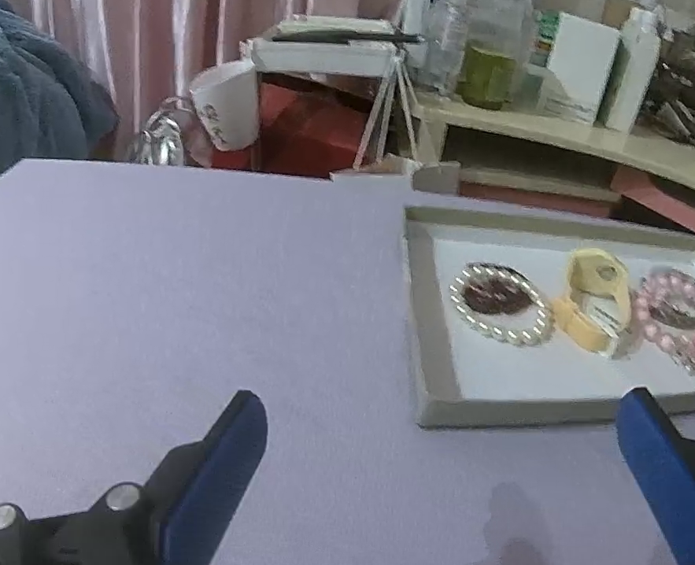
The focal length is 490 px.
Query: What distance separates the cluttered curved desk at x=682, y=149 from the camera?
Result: About 29.8 inches
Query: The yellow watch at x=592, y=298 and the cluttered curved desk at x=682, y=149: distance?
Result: About 26.9 inches
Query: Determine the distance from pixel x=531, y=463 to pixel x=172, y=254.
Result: About 11.2 inches
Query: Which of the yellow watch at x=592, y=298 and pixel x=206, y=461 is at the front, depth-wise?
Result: Pixel x=206, y=461
